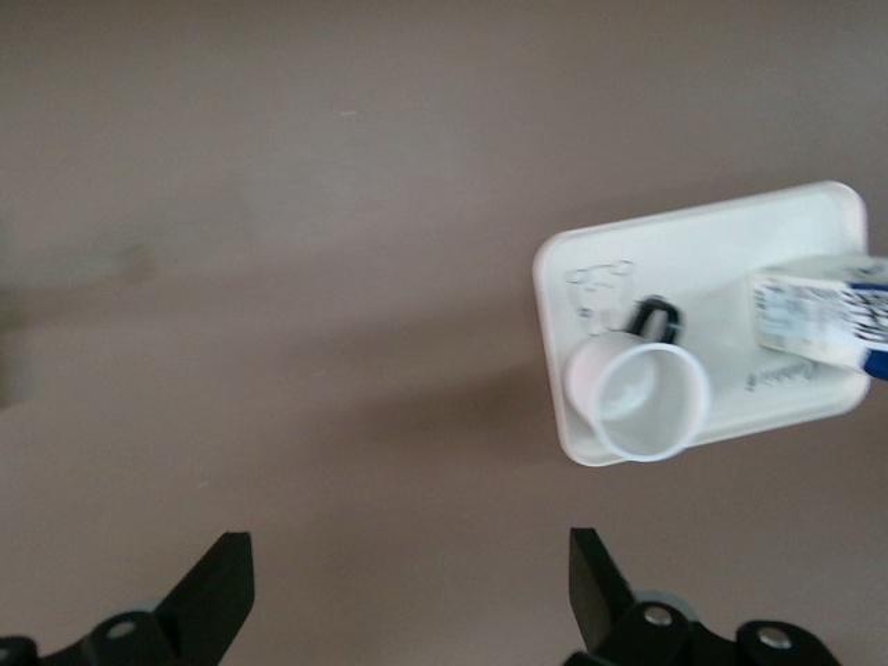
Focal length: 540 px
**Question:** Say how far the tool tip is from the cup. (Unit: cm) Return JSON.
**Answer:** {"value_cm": 39.1}

